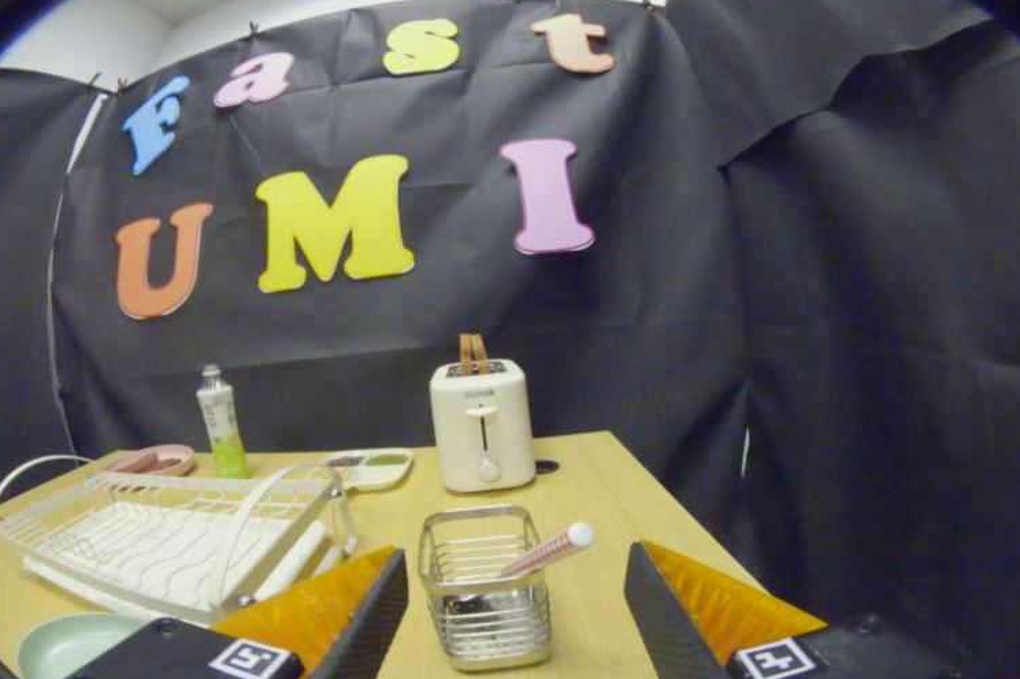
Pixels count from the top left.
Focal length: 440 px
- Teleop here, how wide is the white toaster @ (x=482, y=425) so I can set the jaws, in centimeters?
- About 11.4 centimeters across.
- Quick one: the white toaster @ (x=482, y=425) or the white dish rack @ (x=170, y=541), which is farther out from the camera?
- That's the white toaster.
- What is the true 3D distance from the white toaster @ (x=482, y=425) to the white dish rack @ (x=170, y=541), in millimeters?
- Estimated: 406 millimeters.
